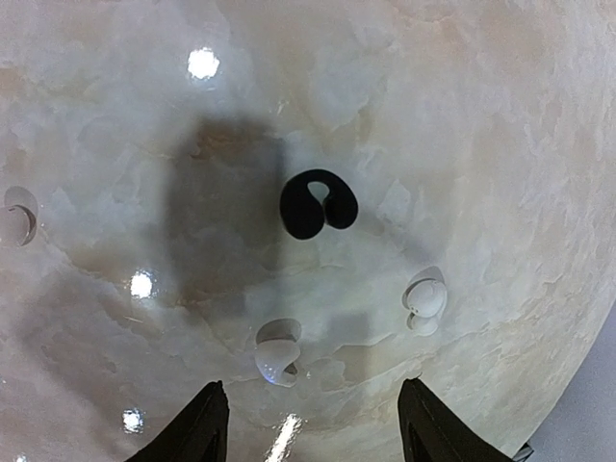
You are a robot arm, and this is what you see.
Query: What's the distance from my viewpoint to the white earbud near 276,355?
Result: 0.135 meters
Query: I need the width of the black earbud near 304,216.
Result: 0.026 meters
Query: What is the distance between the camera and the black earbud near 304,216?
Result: 0.108 meters
